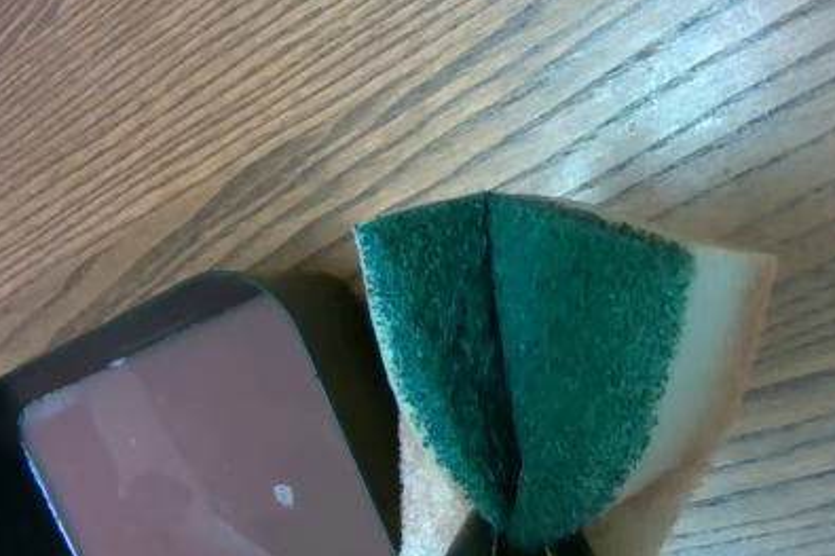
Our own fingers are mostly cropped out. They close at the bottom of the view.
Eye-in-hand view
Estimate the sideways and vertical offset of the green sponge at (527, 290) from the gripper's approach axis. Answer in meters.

0.001 to the right, then 0.037 up

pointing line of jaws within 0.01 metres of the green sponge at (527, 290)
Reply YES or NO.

NO

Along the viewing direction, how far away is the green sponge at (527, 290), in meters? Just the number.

0.084

